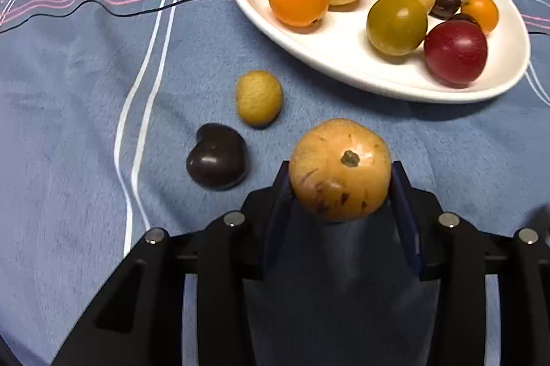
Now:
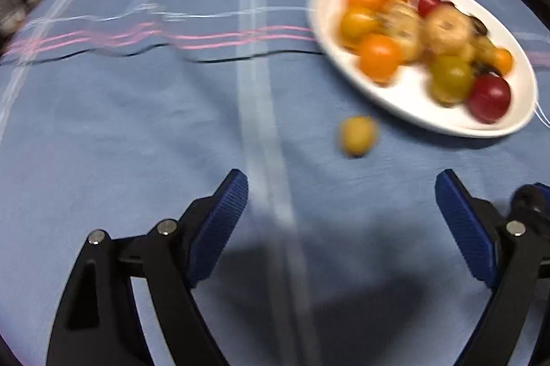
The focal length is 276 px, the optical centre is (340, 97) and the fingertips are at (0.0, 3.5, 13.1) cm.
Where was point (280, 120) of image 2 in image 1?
[168, 72]
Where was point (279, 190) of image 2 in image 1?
[134, 148]
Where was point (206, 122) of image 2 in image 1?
[97, 72]
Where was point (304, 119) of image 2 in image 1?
[195, 70]
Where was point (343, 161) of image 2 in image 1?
[227, 123]
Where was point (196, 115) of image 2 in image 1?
[92, 65]
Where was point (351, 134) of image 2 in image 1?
[246, 90]
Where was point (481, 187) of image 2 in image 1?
[430, 174]
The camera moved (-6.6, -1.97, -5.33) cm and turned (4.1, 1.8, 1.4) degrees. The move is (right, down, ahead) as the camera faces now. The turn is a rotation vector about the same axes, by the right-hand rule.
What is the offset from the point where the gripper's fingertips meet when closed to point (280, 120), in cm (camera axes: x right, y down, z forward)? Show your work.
Match in image 1: (168, 72)
Lens distortion: too large to triangulate
Depth by eye ≈ 19.7 cm
Right of the camera = (x - centre x) × depth / focal length = (280 - 340) × 19.7 / 276 = -4.3 cm
Down from the camera = (y - centre y) × depth / focal length = (120 - 97) × 19.7 / 276 = 1.6 cm
From the fingertips = (right, down, depth) - fingertips = (-4.3, 1.6, 19.7) - (0.0, 3.5, 13.1) = (-4.3, -1.9, 6.6) cm
If I closed now, would that point be between the fingertips? no
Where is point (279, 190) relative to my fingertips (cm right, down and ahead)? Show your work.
Match in image 1: (134, 148)
Lens distortion: too large to triangulate
Depth by eye ≈ 16.1 cm
Right of the camera ≈ -3.8 cm
Down from the camera ≈ 5.7 cm
From the fingertips = (right, down, depth) - fingertips = (-3.8, 5.7, 16.1) - (0.0, 3.5, 13.1) = (-3.8, 2.2, 3.0) cm
If I closed now, would that point be between the fingertips? no
